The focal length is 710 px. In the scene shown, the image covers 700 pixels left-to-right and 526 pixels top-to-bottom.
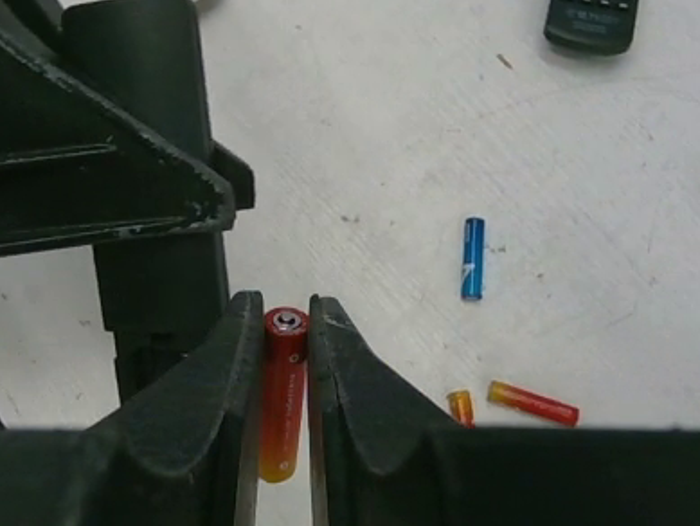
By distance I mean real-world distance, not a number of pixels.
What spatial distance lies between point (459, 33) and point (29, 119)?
0.967ft

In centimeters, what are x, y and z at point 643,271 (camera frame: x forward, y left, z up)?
(37.8, -15.1, -0.4)

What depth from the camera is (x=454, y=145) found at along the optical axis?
15.74 inches

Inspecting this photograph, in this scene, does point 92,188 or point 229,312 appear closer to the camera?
point 229,312

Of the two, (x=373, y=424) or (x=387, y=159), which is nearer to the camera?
(x=373, y=424)

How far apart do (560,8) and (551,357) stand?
190mm

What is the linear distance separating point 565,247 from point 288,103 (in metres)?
0.174

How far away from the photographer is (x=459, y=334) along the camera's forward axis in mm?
373

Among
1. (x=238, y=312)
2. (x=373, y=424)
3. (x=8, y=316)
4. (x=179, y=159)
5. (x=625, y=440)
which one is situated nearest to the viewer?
(x=625, y=440)

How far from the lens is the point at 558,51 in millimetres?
412

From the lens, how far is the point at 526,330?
0.373 metres

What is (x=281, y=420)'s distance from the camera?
0.500 ft

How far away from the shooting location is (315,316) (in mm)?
130

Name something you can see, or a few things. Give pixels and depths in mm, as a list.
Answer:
- battery (281, 426): 154 mm

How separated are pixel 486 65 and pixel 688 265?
15.3 cm

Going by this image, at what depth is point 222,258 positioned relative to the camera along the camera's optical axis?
0.672ft

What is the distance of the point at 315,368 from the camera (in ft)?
0.362

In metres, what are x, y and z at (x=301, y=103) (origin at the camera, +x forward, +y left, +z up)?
(0.410, 0.029, 0.093)
